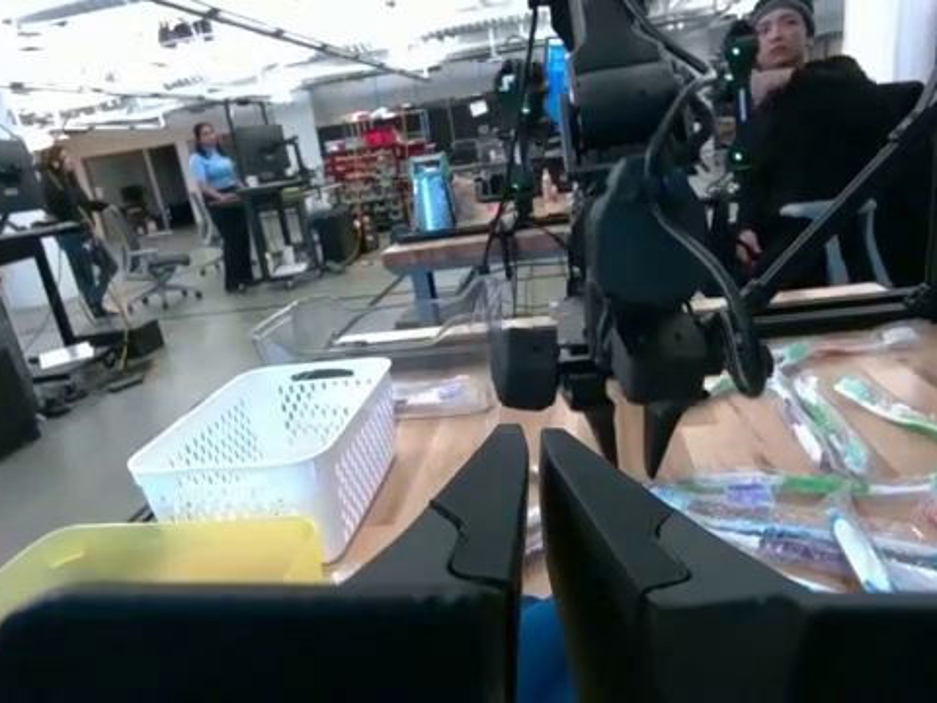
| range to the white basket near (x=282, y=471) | 41.7 centimetres |
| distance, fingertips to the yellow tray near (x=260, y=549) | 32.3 centimetres |
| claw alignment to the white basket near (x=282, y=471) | 13.9 centimetres to the left / 15.8 centimetres down |
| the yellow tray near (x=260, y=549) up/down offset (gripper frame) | 18.5 centimetres down |
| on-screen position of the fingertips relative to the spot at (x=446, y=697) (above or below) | above |
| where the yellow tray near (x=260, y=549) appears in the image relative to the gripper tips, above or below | below |
